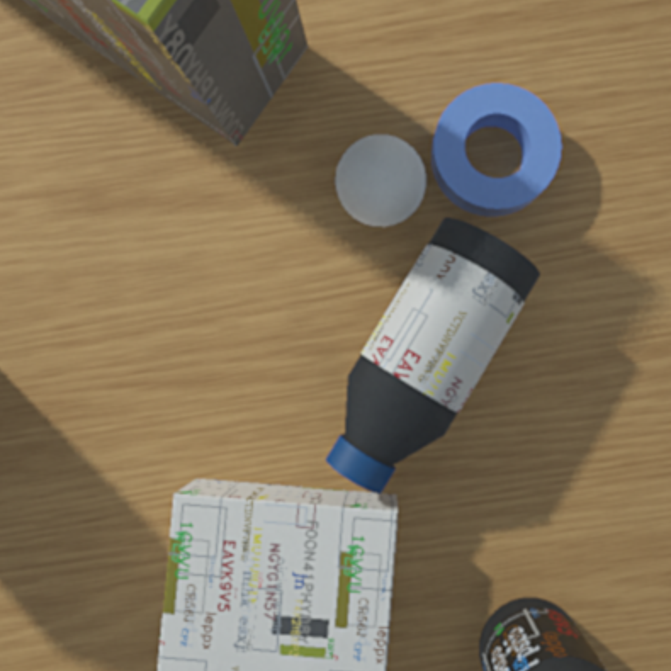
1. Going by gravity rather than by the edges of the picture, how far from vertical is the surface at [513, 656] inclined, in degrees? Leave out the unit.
0
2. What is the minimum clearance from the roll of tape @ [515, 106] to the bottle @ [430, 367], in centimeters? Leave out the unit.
1.5
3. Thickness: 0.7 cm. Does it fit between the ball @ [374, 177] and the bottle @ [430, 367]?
Yes
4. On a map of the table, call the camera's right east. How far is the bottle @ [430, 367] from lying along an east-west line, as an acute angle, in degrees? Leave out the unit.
59
